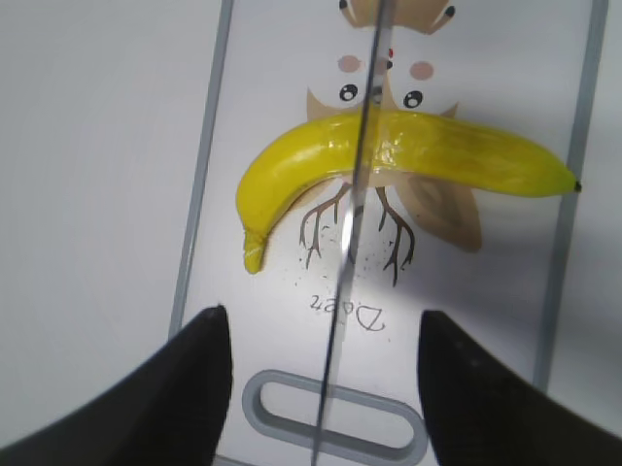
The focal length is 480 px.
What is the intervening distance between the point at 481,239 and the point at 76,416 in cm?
23.1

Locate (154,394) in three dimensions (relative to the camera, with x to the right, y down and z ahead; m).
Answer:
(-0.026, 0.029, 0.080)

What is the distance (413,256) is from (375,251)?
0.071 feet

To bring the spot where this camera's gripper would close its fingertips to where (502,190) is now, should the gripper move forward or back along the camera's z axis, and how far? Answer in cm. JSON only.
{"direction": "forward", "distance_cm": 11.8}

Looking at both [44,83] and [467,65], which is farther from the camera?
[44,83]

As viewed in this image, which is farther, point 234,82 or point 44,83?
point 44,83

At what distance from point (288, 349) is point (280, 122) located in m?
0.137

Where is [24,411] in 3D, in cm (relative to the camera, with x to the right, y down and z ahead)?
(-20.1, 13.4, 33.5)

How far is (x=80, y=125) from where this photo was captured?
1.067 ft

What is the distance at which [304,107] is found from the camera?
0.287 m

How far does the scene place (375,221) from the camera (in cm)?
27.6

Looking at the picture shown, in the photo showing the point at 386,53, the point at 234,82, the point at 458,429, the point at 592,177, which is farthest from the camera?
the point at 234,82

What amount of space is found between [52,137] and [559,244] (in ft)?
1.070

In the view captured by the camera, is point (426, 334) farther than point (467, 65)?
No

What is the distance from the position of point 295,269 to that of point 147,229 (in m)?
0.105

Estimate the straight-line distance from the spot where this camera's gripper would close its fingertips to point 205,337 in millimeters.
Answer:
33

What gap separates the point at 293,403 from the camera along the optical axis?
29.2 cm

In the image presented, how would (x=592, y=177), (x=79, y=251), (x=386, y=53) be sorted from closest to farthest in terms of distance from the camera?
(x=592, y=177) < (x=386, y=53) < (x=79, y=251)

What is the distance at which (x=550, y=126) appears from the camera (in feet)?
0.847

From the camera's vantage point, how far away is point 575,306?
25.7 cm

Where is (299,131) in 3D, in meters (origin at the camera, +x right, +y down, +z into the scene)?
(-0.007, -0.047, 0.255)

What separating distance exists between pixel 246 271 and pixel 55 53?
0.202m

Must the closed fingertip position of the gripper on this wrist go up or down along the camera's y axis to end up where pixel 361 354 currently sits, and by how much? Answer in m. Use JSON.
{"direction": "down", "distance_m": 0.047}

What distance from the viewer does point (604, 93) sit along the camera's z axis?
0.253 metres

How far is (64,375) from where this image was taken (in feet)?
1.075

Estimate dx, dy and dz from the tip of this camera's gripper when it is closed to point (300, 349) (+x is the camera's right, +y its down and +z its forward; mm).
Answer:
(-10, 47, 167)

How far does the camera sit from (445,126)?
0.238m
